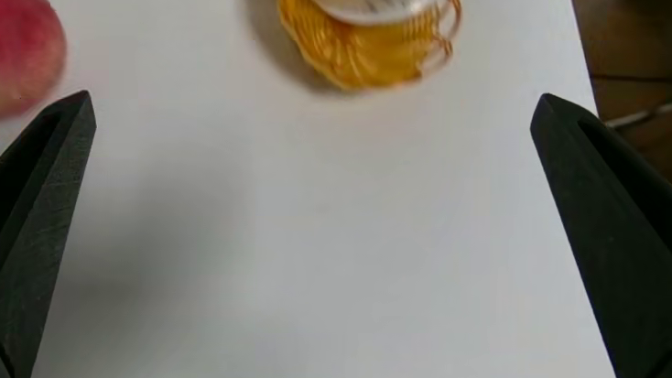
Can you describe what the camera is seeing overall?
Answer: Two dark gripper fingers reach in from the left and right sides over a mostly bare, pale surface. A rounded reddish-pink object sits at the upper left, and a golden-yellow, woven-looking item with something white on it is at the top. Beyond the surface's edge on the right is a darker brown area with what look like cables.
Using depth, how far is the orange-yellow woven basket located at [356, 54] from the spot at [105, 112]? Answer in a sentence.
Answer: The spot at [105, 112] lies at a distance from the orange-yellow woven basket located at [356, 54] of about 152 mm.
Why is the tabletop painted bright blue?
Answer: The tabletop isn't blue; it is white or pale grey.
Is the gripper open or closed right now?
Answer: It is open.
